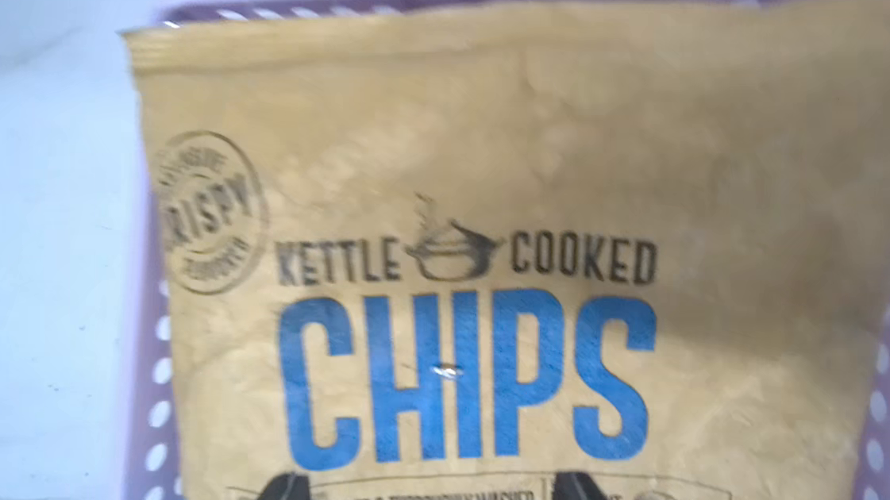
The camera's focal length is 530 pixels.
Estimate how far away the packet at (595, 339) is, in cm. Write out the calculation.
Real size: about 20.3 cm
Edge pixels: (172, 354), (879, 329)
Size in pixels = sqrt((879 - 172)^2 + (354 - 329)^2) = 707 px
Depth = focal length * real size / size in pixels = 530 * 20.3 / 707 = 15.2 cm
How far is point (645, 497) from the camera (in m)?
0.157
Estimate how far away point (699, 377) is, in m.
0.153
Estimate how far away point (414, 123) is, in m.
0.142
